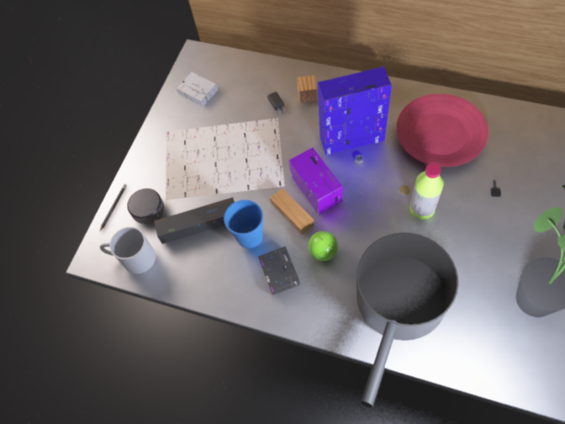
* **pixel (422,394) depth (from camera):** 1.72 m
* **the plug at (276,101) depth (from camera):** 1.50 m
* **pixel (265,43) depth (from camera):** 1.69 m
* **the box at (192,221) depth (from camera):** 1.33 m
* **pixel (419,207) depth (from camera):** 1.28 m
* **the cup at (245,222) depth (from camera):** 1.34 m
